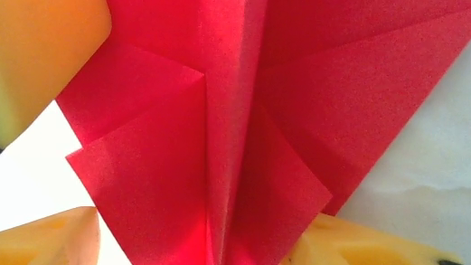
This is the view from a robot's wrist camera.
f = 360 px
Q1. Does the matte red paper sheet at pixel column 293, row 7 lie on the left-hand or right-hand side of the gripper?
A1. That's right.

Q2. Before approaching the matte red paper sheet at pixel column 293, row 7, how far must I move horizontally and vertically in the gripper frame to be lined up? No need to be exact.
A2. It's 0.02 metres right and 0.05 metres up in the gripper's frame.

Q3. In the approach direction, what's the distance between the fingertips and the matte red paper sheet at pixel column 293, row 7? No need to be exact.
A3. 0.01 metres from the fingertips.

